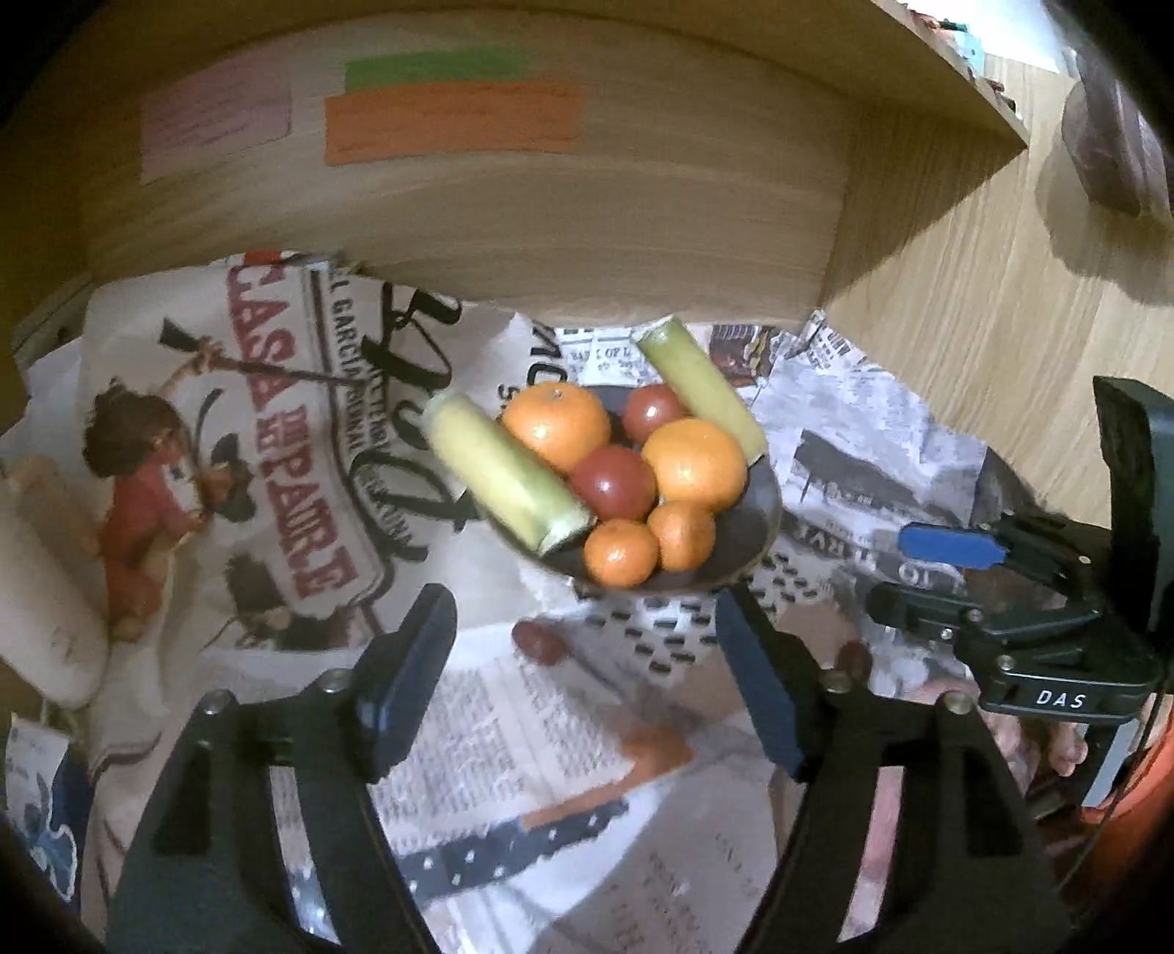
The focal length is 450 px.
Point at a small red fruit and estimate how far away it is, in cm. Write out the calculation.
Pixel: (540, 641)
Edge pixels: (519, 621), (558, 662)
Span in the image = √((558 − 519)² + (662 − 621)²) = 57 px
Real span ≈ 2.6 cm
Distance from the camera = focal length × real span ÷ span in the image = 450 × 2.6 ÷ 57 = 20.5 cm
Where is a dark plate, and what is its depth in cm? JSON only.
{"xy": [760, 514], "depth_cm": 25.9}
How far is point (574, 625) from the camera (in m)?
0.214
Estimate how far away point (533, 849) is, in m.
0.122
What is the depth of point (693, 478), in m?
0.240
